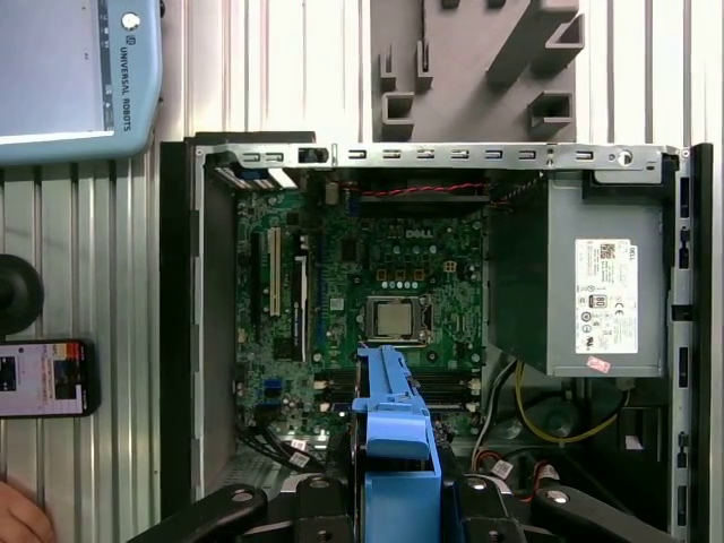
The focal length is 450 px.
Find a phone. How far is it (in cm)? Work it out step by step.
Pixel: (49, 378)
Edges: (49, 339), (49, 416)
Size in the image = 416 − 339 = 77 px
Real size ≈ 7.8 cm
Distance = focal length × real size ÷ size in the image = 450 × 7.8 ÷ 77 = 45.6 cm
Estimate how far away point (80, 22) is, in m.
0.431
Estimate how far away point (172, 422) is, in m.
0.288
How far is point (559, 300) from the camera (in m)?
0.302
